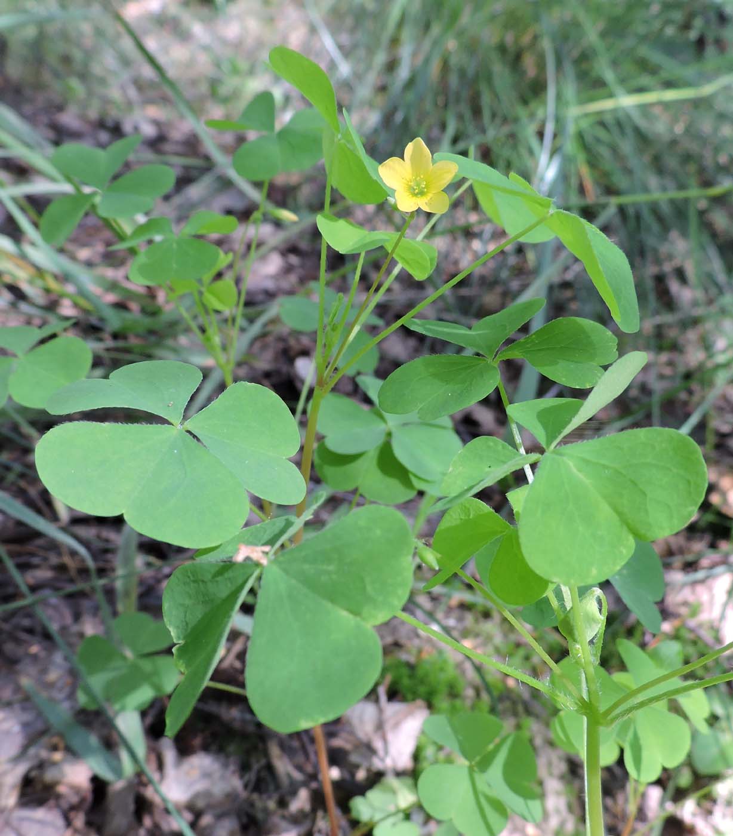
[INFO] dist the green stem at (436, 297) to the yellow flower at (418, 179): 1.8 centimeters.
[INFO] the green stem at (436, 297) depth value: 12.2 centimeters.
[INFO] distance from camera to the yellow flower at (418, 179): 12.4 centimeters.
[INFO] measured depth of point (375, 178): 12.1 centimeters.
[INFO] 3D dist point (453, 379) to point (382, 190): 2.9 centimeters.
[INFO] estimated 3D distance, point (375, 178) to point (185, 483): 5.0 centimeters.
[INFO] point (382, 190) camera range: 12.4 centimeters.
